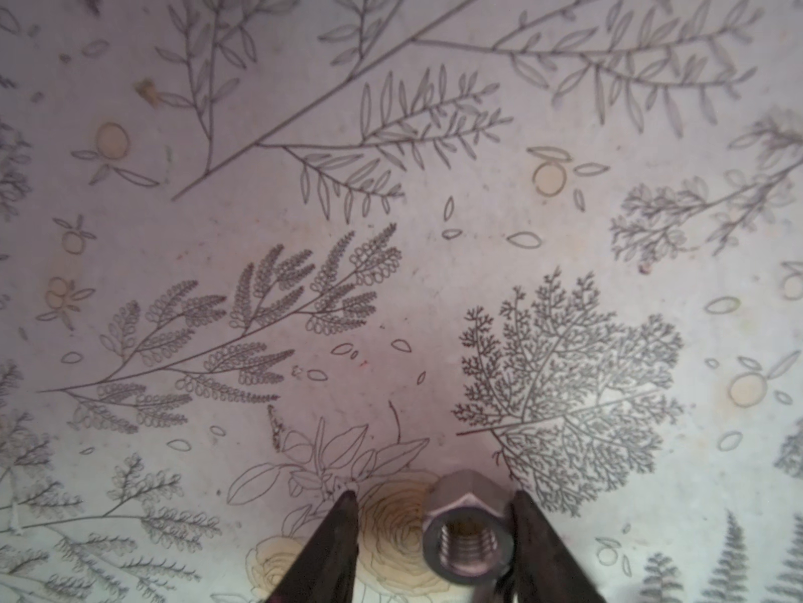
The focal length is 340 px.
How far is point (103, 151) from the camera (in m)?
0.084
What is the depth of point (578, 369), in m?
0.089
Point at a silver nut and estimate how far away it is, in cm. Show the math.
Pixel: (467, 524)
Opposite edges: (422, 528), (512, 525)
Apparent size = √((512 - 422)² + (528 - 525)²) = 90 px
Real size ≈ 2.4 cm
Distance from the camera = focal length × real size / apparent size = 340 × 2.4 / 90 = 9.1 cm
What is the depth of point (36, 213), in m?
0.088
